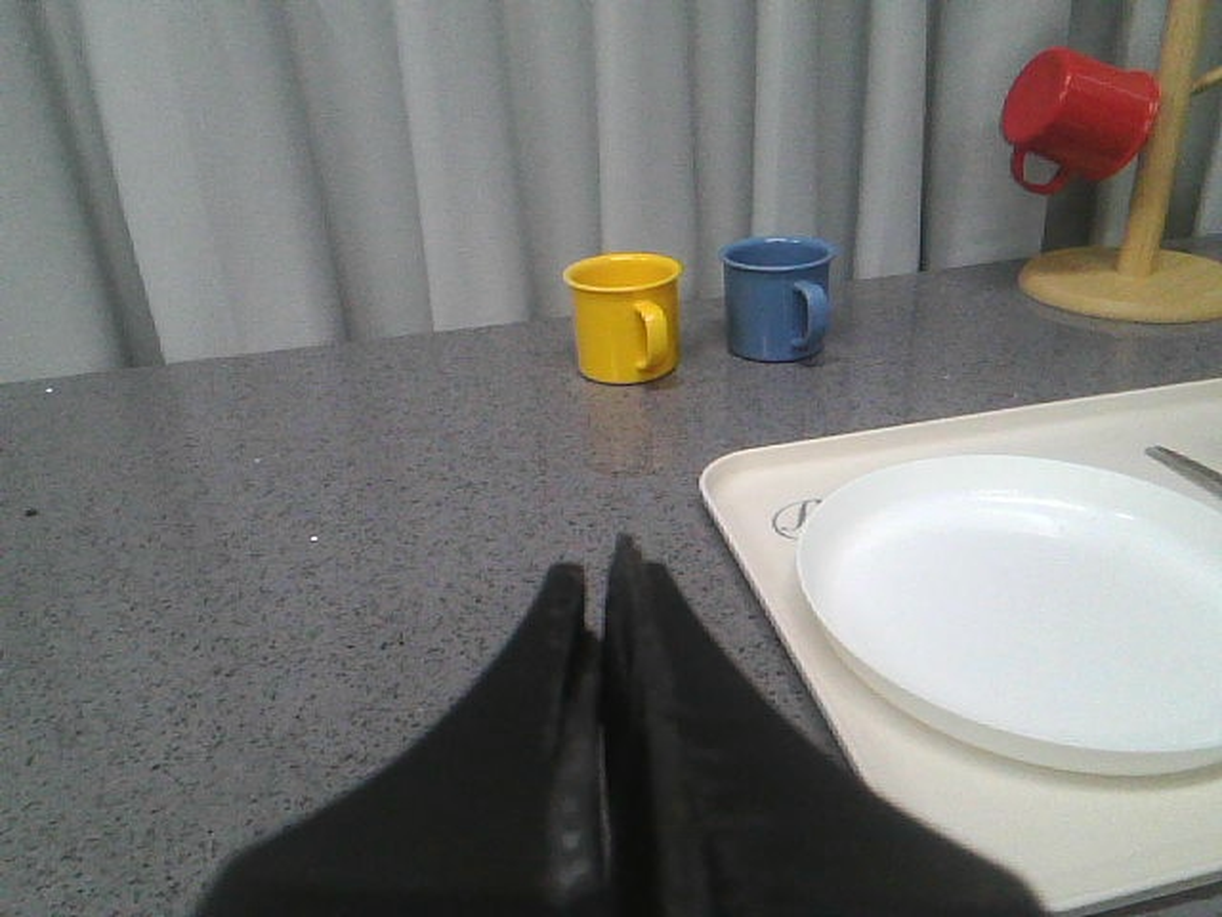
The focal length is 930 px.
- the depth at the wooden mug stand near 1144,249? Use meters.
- 0.693 m, roughly.
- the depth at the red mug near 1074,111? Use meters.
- 0.613 m, roughly.
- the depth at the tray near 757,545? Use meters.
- 0.432 m, roughly.
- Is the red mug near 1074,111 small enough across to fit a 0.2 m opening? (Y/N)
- Y.
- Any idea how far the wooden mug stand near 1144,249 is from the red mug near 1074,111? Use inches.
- It's about 5.6 in.
